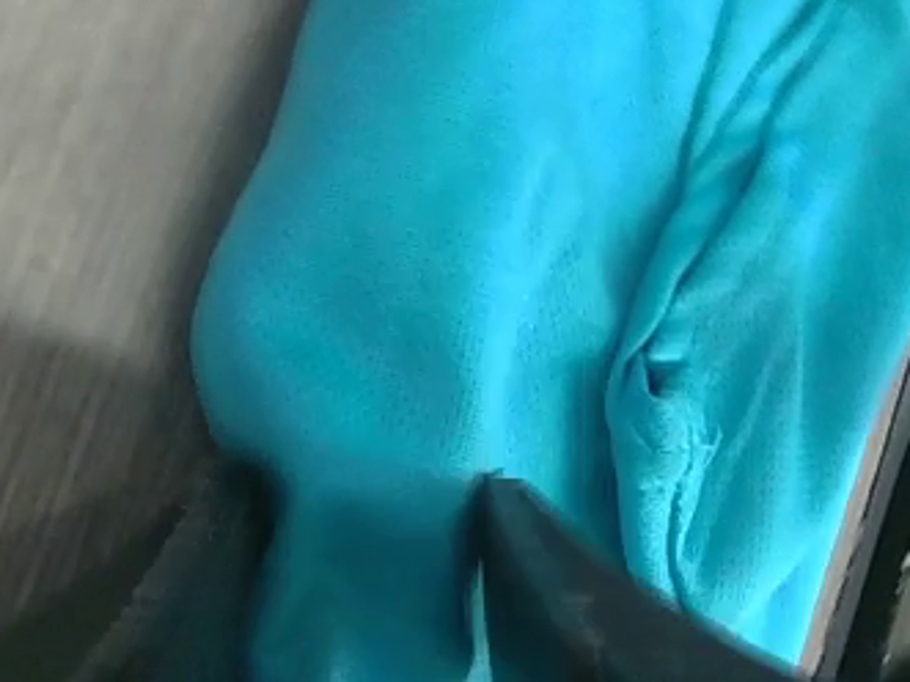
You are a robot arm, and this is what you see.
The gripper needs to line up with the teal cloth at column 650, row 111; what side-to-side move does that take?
right 4.6 centimeters

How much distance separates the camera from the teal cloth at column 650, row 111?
17.4 centimeters

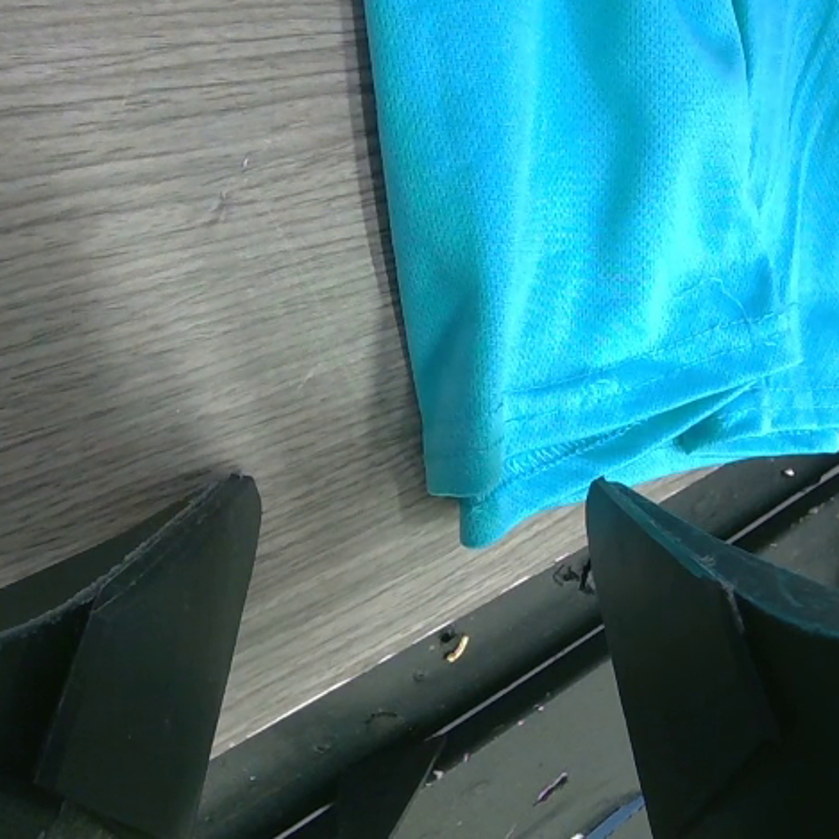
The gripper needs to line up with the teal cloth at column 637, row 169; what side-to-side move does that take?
right 5.6 centimeters

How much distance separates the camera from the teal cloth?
18.1 centimeters

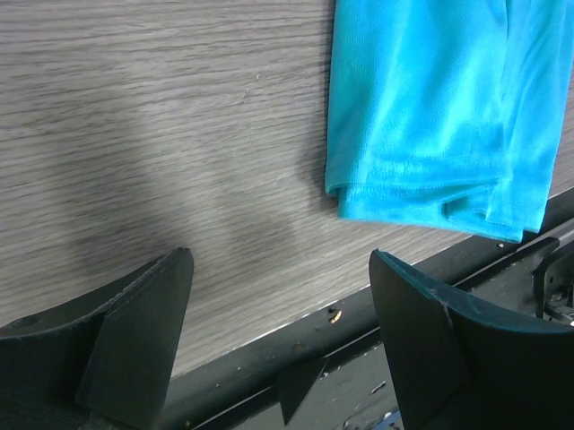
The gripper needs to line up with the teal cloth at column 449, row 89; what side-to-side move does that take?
right 9.1 centimeters

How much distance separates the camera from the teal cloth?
18.8 centimeters

